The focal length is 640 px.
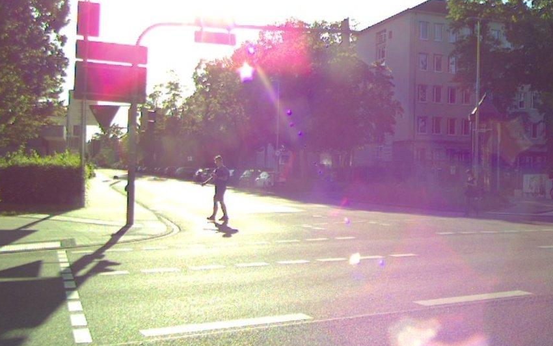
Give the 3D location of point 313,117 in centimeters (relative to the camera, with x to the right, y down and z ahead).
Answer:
(286, -408, 4868)

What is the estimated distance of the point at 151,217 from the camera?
59.5 ft

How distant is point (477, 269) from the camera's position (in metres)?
8.46

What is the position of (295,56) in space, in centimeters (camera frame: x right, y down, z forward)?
(180, -1056, 5986)

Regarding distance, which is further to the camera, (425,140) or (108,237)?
(425,140)

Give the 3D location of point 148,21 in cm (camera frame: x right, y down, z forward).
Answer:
(-346, -398, 1757)

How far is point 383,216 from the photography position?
17.6m

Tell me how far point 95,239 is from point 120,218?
449 cm

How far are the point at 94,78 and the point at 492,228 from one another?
35.9 ft

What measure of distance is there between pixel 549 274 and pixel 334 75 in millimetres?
44536

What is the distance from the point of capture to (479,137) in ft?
105

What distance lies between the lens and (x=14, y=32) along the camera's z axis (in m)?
24.4

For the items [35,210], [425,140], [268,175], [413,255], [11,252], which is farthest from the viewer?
[425,140]

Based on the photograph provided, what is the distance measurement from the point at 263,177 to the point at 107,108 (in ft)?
121

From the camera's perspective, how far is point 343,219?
1700cm

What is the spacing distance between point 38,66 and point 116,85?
897 centimetres

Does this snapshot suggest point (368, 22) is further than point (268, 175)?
Yes

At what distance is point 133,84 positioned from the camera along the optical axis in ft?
58.0

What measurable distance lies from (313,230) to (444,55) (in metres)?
57.4

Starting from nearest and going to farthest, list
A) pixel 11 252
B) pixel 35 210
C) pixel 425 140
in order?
pixel 11 252
pixel 35 210
pixel 425 140

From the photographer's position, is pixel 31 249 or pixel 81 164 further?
pixel 81 164

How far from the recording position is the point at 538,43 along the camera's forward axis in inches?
2140

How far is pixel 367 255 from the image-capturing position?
9.93 meters
